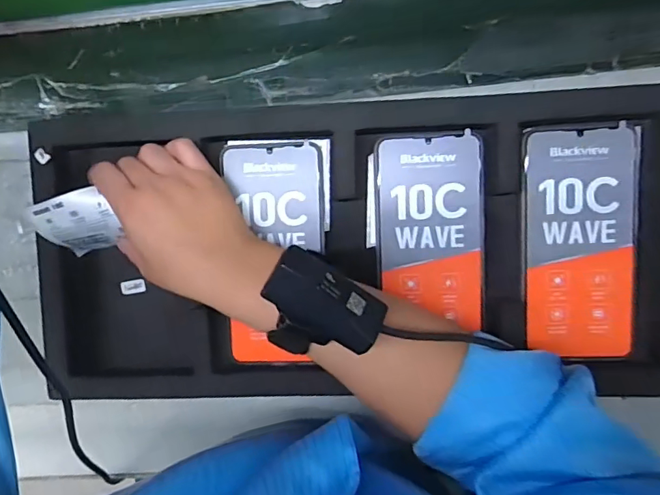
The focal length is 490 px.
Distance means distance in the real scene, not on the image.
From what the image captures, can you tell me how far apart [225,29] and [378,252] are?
0.22m

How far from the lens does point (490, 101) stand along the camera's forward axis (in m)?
0.36

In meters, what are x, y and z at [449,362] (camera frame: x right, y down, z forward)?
(0.073, 0.071, 0.306)

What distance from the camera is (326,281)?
269 mm

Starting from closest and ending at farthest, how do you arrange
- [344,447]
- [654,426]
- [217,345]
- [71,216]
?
[344,447] < [71,216] < [217,345] < [654,426]

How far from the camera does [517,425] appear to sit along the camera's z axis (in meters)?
0.29

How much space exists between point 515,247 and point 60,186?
0.35 metres

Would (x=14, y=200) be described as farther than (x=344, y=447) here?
Yes

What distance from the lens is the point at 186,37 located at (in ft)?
1.29

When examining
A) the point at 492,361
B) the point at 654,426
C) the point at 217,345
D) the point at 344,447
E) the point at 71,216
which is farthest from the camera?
the point at 654,426

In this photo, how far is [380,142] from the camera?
371mm

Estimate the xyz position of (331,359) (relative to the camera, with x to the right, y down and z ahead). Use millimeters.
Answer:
(0, 73, 320)

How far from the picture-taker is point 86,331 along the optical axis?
374 mm

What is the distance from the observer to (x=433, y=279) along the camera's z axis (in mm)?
374

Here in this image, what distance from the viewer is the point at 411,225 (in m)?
0.37

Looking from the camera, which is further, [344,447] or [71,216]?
[71,216]

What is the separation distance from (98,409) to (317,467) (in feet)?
0.84

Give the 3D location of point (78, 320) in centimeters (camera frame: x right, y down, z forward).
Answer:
(-19.9, 5.8, 37.3)

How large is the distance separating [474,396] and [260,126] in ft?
0.79

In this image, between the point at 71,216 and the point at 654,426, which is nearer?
the point at 71,216

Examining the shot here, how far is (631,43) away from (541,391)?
0.29 meters

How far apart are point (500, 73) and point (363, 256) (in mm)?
182

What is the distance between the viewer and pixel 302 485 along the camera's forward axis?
0.25 metres
